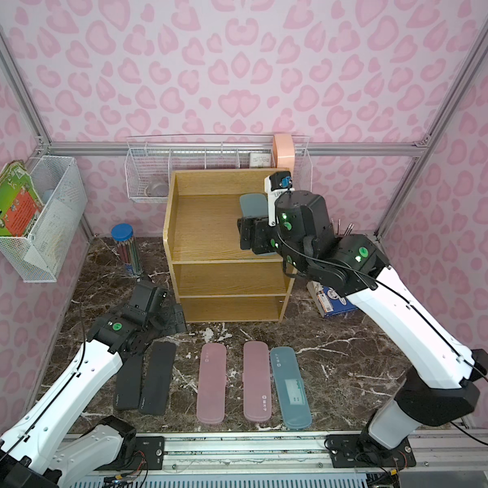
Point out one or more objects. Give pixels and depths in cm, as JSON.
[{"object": "inner black pencil case", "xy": [160, 373], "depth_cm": 86.9}, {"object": "green red book", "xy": [12, 206], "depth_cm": 73.5}, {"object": "blue-capped pencil tube", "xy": [122, 234], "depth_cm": 97.0}, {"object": "pink box in basket", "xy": [284, 146], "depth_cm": 83.4}, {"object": "small white card in basket", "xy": [255, 159], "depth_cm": 93.6}, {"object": "white mesh side basket", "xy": [41, 255], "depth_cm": 74.0}]
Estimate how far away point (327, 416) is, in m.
0.806
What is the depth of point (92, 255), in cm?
118.3
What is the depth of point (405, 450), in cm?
74.5
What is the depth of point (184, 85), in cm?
86.0
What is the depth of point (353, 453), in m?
0.743
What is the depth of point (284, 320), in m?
0.984
